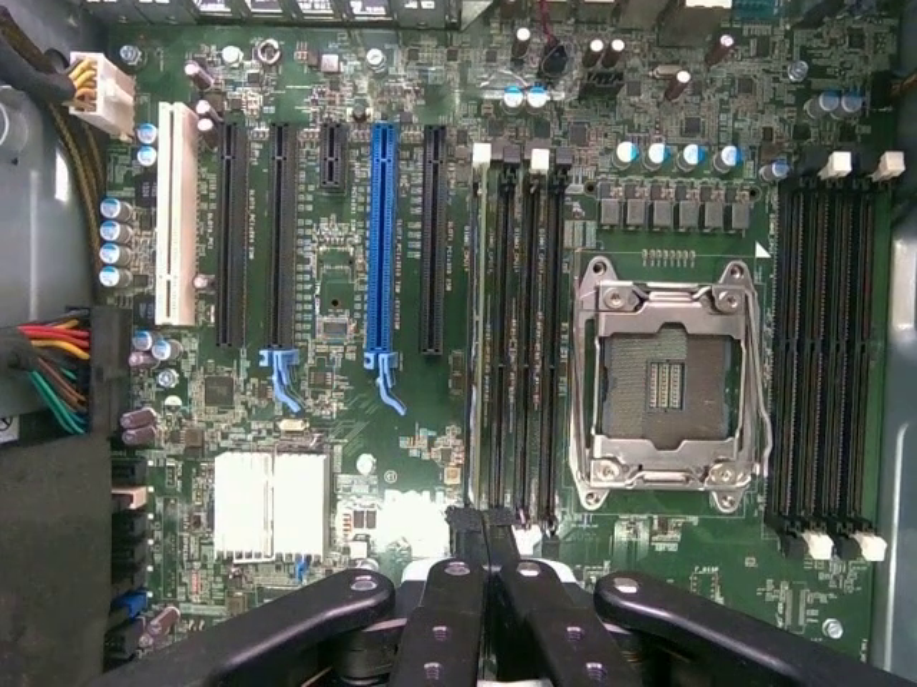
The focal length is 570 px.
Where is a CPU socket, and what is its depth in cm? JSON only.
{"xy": [666, 371], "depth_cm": 22.8}
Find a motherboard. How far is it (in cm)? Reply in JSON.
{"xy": [542, 261], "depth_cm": 22.8}
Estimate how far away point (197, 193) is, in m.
0.229
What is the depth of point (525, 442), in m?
0.230
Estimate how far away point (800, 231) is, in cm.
22.7
